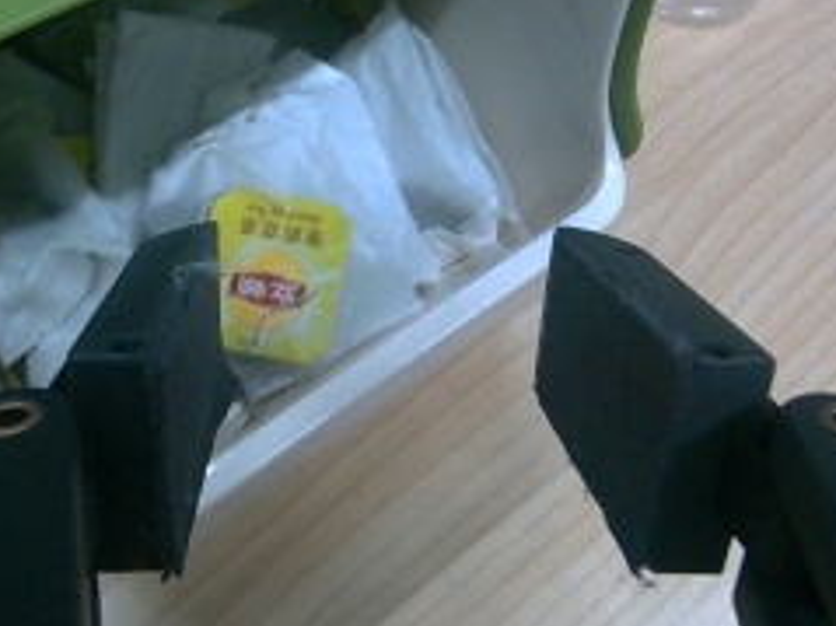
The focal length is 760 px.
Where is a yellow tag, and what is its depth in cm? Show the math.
Pixel: (281, 236)
Edge pixels: (281, 201), (281, 358)
Apparent size = 358 - 201 = 157 px
Real size ≈ 3.1 cm
Depth = focal length × real size / apparent size = 760 × 3.1 / 157 = 15.0 cm
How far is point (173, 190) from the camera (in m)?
0.159
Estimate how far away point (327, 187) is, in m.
0.154
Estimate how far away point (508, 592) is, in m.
0.176
